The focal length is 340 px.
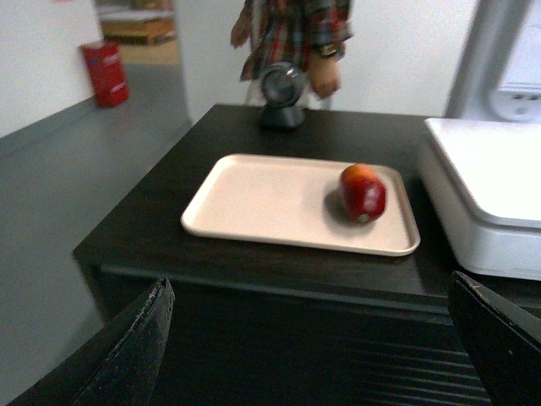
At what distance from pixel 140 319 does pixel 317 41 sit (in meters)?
0.999

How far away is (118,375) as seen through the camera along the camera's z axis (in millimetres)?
72

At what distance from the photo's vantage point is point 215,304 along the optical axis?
0.408 metres

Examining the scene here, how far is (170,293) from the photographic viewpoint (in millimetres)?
101

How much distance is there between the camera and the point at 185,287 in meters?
0.406

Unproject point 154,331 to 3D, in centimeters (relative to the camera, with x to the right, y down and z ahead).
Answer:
(-3.2, 3.1, 8.7)

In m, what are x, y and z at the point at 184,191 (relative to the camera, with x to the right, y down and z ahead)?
(-0.147, -0.030, 0.527)

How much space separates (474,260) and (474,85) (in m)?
0.384

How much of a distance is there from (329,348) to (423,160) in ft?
1.036

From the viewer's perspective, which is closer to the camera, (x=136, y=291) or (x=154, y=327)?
(x=154, y=327)

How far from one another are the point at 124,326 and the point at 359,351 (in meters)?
0.382

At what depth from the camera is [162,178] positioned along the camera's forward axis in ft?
1.836

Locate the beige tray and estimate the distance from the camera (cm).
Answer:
(254, 194), 51.5 cm

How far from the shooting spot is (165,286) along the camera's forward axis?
97 millimetres

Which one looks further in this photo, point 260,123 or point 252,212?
point 260,123

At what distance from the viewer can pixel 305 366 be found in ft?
1.418

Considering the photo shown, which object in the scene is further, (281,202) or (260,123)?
(260,123)

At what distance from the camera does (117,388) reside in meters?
0.072
